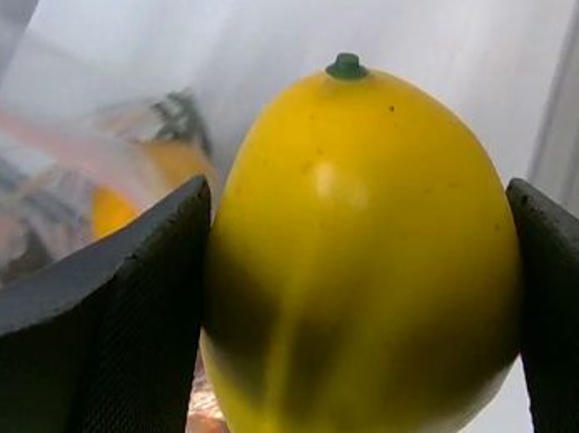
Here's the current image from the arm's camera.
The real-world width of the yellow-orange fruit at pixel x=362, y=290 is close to 8cm.
